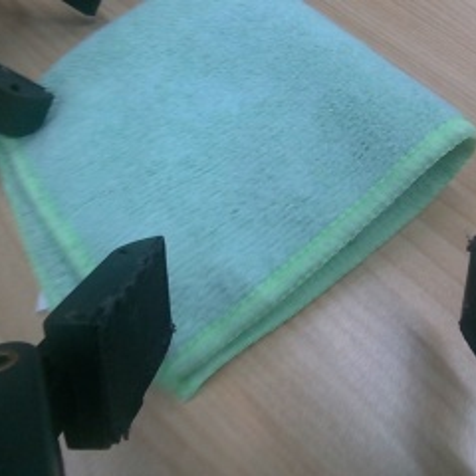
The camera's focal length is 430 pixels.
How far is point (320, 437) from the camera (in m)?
0.109
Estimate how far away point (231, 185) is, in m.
0.117
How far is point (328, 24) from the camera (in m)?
0.146
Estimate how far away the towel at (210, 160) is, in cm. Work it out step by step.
Physical span ≈ 12.4 cm
Edge pixels: (48, 296), (355, 40)
Span in pixels = √((355 − 48)² + (296 − 40)²) = 400 px
Depth = focal length × physical span ÷ span in pixels = 430 × 12.4 ÷ 400 = 13.3 cm
